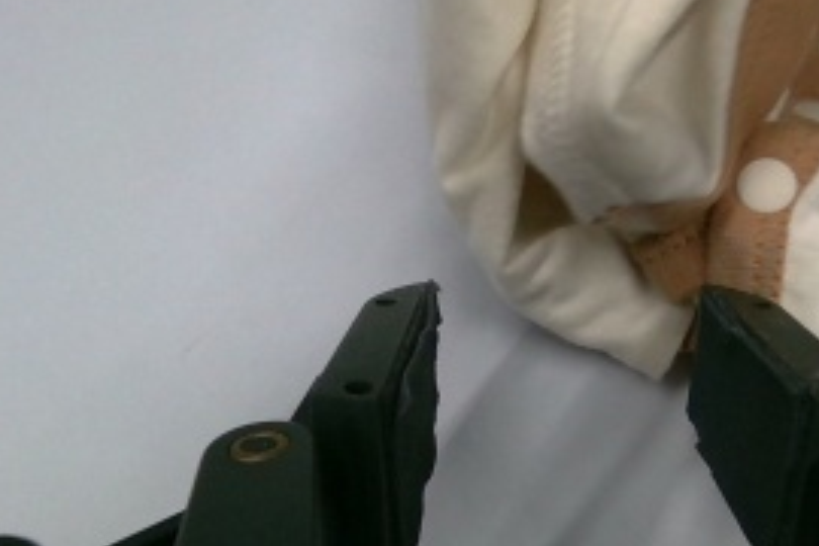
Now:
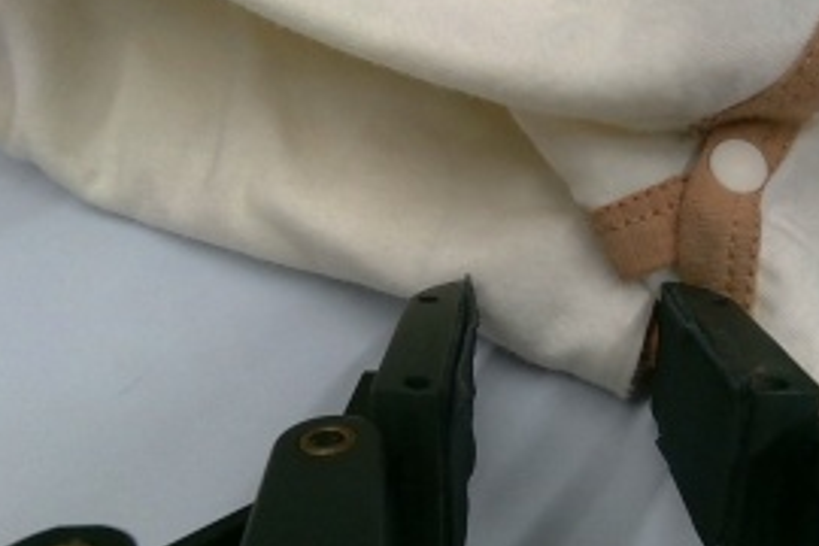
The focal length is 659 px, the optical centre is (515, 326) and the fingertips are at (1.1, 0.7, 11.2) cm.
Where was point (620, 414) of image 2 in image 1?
[655, 397]
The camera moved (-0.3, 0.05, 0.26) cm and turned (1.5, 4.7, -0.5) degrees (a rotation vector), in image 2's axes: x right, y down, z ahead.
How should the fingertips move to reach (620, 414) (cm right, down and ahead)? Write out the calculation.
Match in image 1: (655, 397)
Lens distortion: small
Corrected for the turn = (655, 397) rotated by (-1.5, -4.7, 0.5) degrees = (599, 414)
Disparity in x = 599 − 620 = -21 px
Pixels from centre = 599 − 515 = 84 px
Depth = (focal length × move right − pixels from centre × move ahead) ÷ disparity = (659 × (-0.3) − 84 × 0.26) ÷ (-21) = (-197.7 − 21.84) ÷ (-21) = -219.54 ÷ (-21) = 10.5 cm
Right of the camera = (x − centre x) × depth ÷ focal length = (620 − 515) × 10.5 ÷ 659 = 1.7 cm
Down from the camera = (y − centre y) × depth ÷ focal length = (414 − 326) × 10.5 ÷ 659 = 1.4 cm
From the fingertips = (right, down, depth) − fingertips = (1.7, 1.4, 10.5) − (1.1, 0.7, 11.2) = (0.6, 0.7, -0.7) cm
Would the fingertips close on that exact spot? yes
